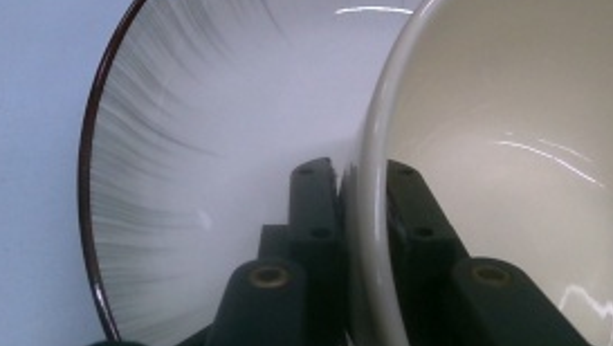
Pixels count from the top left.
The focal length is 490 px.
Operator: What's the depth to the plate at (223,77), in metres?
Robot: I'd say 0.128m.
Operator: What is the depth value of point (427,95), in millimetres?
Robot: About 117mm.
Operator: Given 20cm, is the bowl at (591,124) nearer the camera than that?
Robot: Yes.
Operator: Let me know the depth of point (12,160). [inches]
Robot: I'd say 4.7in.
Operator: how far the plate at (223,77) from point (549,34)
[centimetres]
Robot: Somewhere around 7.8cm.
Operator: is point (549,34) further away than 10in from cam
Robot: No.
